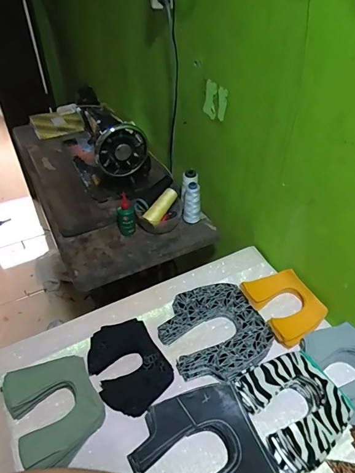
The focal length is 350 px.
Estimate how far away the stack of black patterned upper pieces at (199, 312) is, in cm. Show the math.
Endpoints: (179, 293), (234, 380)
Actual span ~ 20.0 cm
Span in pixels = sqrt((234 - 179)**2 + (380 - 293)**2) = 103 px
Distance from the camera = focal length * actual span / span in pixels = 350 * 20.0 / 103 = 68.0 cm
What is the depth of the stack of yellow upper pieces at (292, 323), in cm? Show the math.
Endpoints: (244, 281), (292, 347)
Actual span ~ 16.7 cm
Span in pixels = sqrt((292 - 244)**2 + (347 - 281)**2) = 82 px
Distance from the camera = focal length * actual span / span in pixels = 350 * 16.7 / 82 = 71.3 cm
